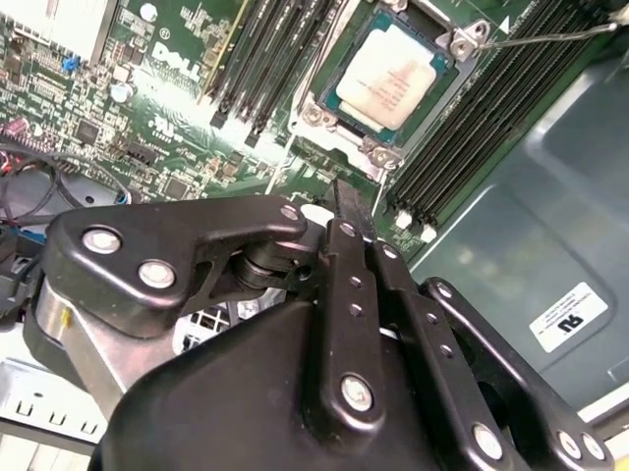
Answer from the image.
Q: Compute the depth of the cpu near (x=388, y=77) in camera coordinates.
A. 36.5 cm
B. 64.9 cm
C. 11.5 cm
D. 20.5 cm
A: D. 20.5 cm
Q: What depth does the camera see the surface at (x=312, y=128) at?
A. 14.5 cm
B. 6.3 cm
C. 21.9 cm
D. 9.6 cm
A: C. 21.9 cm
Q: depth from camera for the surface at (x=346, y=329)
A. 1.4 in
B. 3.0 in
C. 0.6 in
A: B. 3.0 in
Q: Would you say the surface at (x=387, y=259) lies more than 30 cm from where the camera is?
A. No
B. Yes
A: A. No
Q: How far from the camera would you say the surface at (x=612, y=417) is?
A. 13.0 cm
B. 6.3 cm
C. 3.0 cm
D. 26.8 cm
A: A. 13.0 cm
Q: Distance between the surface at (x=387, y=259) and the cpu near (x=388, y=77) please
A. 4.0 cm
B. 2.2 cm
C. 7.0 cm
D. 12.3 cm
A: D. 12.3 cm
